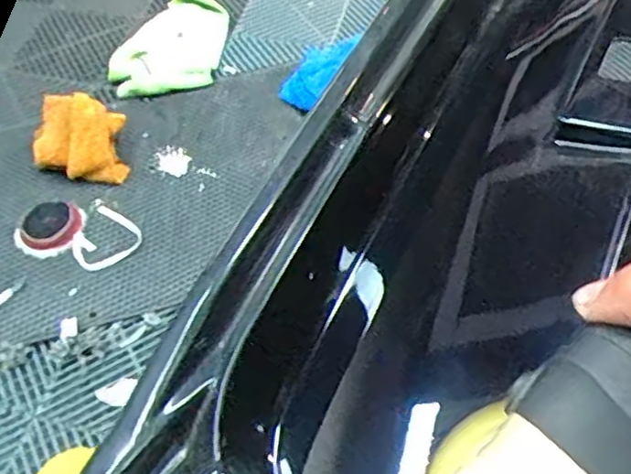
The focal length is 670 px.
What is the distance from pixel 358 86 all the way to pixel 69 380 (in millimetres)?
603

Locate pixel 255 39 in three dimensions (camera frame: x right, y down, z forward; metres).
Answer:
(-0.109, -0.358, 1.219)

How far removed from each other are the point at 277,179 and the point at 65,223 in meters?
0.647

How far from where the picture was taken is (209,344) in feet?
1.317

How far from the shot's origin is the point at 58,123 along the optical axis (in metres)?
1.056

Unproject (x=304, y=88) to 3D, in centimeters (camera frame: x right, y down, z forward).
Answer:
(-1.8, -25.0, 112.9)

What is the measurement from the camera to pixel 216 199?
103.7 cm

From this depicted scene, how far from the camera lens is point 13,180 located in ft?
3.361

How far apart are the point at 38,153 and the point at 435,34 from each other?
717 mm

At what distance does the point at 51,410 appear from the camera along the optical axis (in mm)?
856

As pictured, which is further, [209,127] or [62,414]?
[209,127]

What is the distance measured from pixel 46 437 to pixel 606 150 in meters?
0.726

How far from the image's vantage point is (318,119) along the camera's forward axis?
0.473m

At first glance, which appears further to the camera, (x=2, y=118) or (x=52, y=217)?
(x=2, y=118)

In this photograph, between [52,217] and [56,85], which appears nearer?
[52,217]

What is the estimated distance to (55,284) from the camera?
0.955m

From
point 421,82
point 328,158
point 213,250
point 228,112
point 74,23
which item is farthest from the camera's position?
point 74,23

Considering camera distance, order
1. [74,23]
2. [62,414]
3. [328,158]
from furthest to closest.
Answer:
[74,23], [62,414], [328,158]

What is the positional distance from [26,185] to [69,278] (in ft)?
0.591

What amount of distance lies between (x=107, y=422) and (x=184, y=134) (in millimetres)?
483

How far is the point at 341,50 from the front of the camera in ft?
3.884

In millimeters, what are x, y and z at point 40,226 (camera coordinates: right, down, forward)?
(-421, -16, 1026)

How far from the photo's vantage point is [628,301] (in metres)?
0.226
